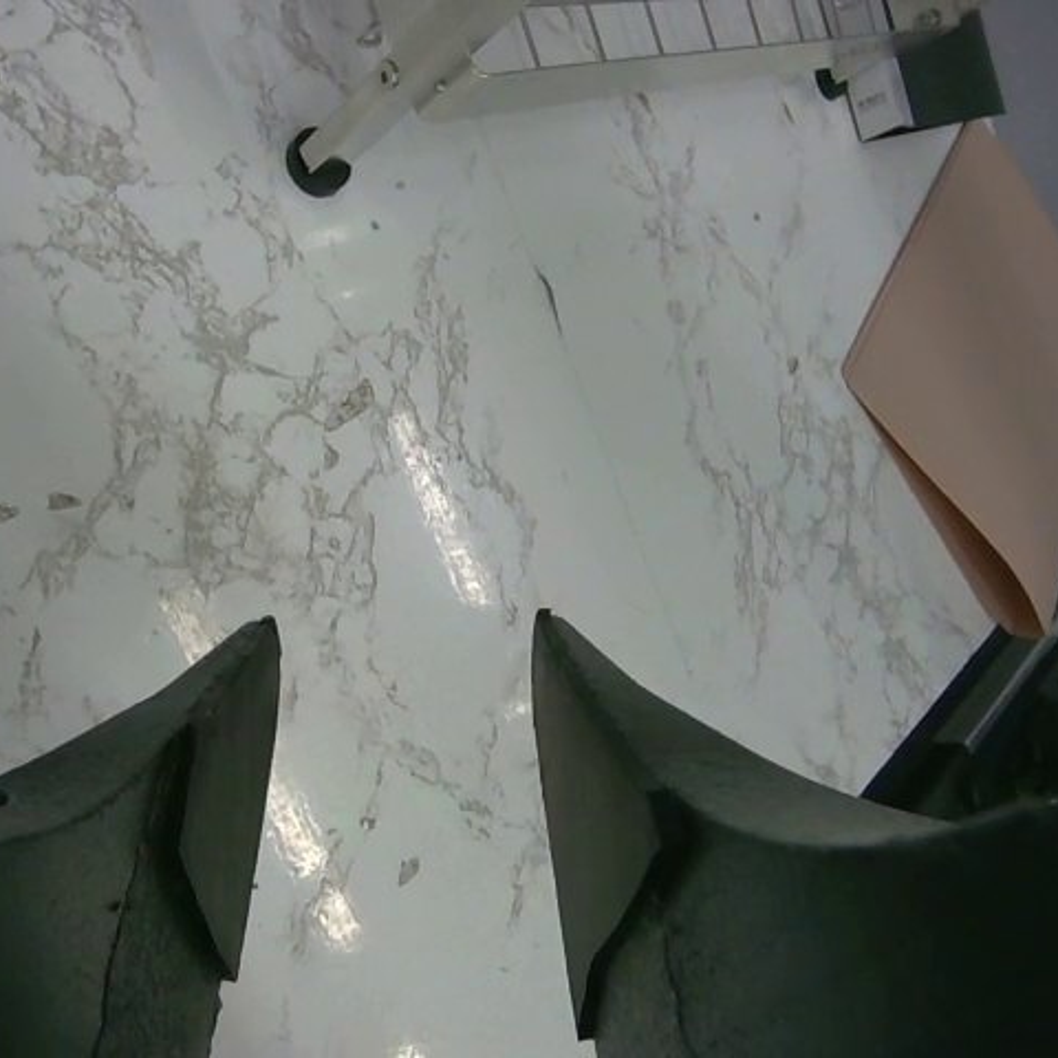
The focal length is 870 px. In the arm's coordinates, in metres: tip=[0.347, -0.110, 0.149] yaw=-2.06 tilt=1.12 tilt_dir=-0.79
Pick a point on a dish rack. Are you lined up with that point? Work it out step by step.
Dish rack: pixel (466, 56)
Going straight down, the gripper lands at: (172, 653)
Offset right in the image ≈ 0.055 m
Offset up in the image ≈ 0.171 m
Image right, in the arm's axes = (cos(yaw), sin(yaw)) = (cos(-2.06), sin(-2.06)) = (-0.470, -0.883)
Image up, in the arm's axes = (-sin(yaw), cos(yaw)) = (0.883, -0.470)
Move = offset right × image right + offset up × image up = 0.055 × (-0.470, -0.883) + 0.171 × (0.883, -0.470) = (0.125, -0.129) m
New position = tip + move = (0.347, -0.110) + (0.125, -0.129) = (0.472, -0.239) m
Distance to move = √(0.125² + (-0.129)²) = 0.180 m
Lined up (within 0.02 m)? 0.180 ≥ 0.02, so no
